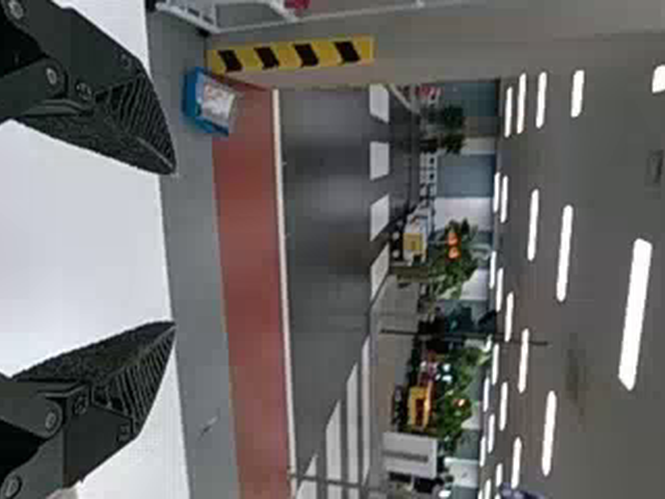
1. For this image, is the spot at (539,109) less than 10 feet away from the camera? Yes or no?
no
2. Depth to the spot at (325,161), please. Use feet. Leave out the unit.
14.0
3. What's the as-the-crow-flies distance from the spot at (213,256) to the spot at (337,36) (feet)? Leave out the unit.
3.9
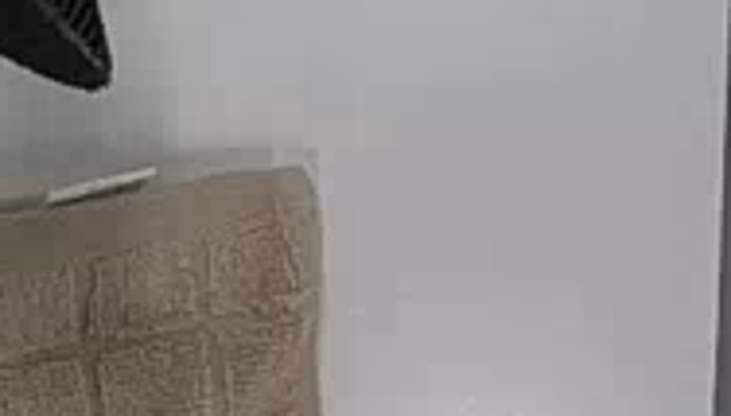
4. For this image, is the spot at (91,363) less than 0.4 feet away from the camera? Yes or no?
no
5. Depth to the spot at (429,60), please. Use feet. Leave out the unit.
0.9
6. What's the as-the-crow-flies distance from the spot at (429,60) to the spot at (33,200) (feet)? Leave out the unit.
0.4
